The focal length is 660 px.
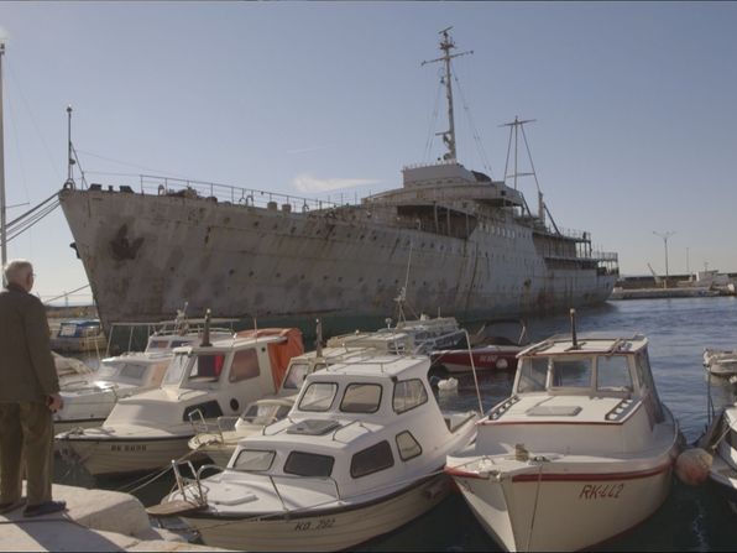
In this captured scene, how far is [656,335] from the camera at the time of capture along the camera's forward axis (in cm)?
3892

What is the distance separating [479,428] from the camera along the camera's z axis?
8955 mm

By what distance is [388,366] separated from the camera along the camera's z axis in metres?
10.5

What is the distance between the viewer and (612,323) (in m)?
51.0

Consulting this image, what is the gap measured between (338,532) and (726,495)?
17.0 ft

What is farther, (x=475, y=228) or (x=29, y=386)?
(x=475, y=228)

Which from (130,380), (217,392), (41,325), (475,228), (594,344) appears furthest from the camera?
(475,228)

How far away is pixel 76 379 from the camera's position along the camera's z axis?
18.0 metres

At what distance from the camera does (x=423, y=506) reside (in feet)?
30.8

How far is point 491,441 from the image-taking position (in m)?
8.80

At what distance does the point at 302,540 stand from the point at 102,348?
33.8 metres

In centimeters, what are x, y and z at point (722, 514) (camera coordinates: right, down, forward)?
(502, 337, 946)

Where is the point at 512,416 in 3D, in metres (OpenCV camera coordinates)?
(1.99, 1.93, 9.15)

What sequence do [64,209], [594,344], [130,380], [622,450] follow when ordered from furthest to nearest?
1. [64,209]
2. [130,380]
3. [594,344]
4. [622,450]

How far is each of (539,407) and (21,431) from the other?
6.62 meters

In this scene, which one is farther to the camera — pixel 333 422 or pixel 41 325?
pixel 333 422

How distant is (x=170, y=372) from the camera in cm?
1424

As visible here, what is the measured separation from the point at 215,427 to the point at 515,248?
4454cm

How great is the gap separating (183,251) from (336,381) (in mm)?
20359

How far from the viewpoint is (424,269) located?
136ft

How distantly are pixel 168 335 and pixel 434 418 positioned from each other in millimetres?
11006

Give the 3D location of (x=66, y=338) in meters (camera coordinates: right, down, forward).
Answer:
(-19.27, 3.94, 41.64)

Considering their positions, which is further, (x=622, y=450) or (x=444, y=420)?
(x=444, y=420)
